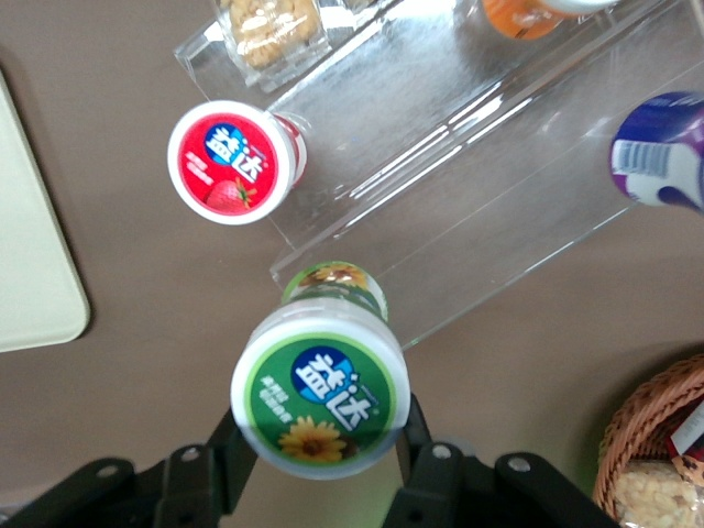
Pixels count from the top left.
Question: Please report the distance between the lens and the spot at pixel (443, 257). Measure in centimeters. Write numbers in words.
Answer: twenty-two centimetres

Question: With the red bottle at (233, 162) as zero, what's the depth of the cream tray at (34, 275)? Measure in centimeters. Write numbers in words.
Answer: twenty centimetres

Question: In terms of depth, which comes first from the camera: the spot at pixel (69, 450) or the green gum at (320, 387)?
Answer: the green gum at (320, 387)

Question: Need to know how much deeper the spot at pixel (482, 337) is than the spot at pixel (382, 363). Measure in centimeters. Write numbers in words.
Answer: twenty-seven centimetres

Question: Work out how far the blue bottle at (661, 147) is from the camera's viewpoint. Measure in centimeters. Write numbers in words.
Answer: seventeen centimetres

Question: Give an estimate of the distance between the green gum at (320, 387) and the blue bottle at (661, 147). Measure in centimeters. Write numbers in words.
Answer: sixteen centimetres

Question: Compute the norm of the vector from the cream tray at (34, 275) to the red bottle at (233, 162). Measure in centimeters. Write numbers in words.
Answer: thirty-two centimetres

